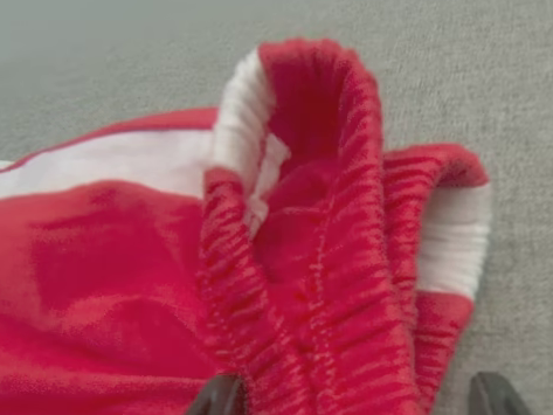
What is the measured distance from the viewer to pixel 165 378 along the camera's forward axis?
0.101 metres

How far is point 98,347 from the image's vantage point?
0.347 feet

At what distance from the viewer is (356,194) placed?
0.096 m

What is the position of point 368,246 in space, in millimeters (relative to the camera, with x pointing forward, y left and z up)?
(90, -14, -6)

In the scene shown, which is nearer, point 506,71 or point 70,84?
point 506,71

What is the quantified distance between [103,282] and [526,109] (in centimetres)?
10.6

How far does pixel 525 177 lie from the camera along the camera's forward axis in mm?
125

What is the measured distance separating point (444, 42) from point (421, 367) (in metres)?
0.124

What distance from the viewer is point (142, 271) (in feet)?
0.369

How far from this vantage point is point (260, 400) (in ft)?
0.302

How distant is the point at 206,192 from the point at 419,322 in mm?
43

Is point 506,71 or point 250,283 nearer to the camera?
point 250,283

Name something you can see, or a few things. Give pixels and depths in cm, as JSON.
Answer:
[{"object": "bunched elastic waistband", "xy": [324, 256], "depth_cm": 9.6}]

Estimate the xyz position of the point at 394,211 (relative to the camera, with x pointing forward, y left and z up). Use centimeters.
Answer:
(9.8, -2.0, 0.0)

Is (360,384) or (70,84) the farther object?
(70,84)

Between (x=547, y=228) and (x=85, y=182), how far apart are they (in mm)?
92

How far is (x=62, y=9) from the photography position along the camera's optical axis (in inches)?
28.80

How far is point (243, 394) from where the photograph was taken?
94 millimetres
